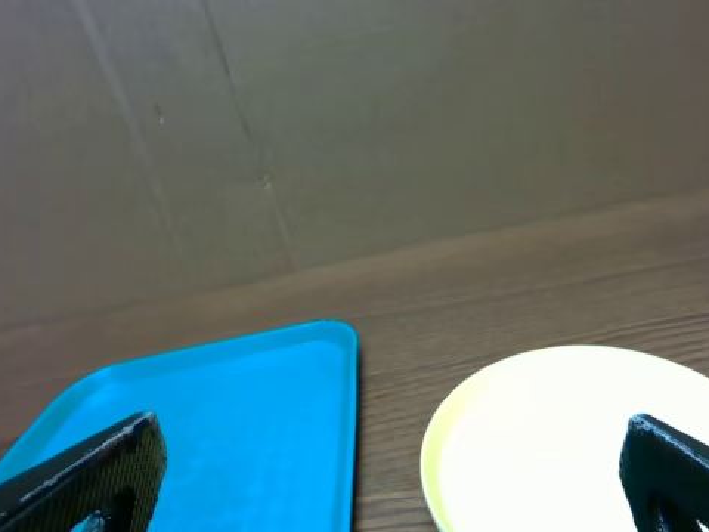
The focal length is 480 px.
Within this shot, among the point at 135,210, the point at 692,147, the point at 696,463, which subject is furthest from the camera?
the point at 135,210

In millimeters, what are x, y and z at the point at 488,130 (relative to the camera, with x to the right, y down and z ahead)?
(161, -162, 564)

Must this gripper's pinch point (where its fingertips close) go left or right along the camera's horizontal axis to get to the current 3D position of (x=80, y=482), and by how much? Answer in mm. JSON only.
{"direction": "left", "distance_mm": 48}

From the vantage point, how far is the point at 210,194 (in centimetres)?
62.7

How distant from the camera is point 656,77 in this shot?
0.523m

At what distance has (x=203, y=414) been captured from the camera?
0.425 meters

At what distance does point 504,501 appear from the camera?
26.9cm

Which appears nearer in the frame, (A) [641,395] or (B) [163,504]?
(A) [641,395]

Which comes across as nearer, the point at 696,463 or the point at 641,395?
the point at 696,463

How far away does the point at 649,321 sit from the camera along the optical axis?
1.234 ft

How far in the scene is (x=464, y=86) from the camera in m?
0.546

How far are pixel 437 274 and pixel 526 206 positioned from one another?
15.8 cm

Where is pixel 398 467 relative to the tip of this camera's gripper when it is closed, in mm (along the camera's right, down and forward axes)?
(22, 100, 223)

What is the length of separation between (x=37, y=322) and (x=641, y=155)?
85.9 centimetres

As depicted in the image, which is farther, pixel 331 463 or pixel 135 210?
pixel 135 210

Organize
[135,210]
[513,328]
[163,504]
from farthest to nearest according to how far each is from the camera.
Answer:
[135,210] > [513,328] > [163,504]

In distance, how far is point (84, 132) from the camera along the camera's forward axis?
60.7cm

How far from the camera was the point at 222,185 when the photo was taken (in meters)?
0.621

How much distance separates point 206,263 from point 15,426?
0.271 metres

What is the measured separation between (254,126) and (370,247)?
0.681 feet

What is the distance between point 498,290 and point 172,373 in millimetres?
343

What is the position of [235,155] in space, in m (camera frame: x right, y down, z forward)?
(-0.145, -0.136, 0.603)

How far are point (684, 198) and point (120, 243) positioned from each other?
2.385 ft

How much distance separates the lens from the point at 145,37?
0.555 metres

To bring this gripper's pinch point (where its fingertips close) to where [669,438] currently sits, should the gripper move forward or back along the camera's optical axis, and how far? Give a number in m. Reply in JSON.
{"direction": "back", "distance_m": 0.019}

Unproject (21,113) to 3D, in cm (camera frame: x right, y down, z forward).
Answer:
(-40.0, -18.4, 60.3)

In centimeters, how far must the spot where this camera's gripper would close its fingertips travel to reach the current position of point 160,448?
4.6
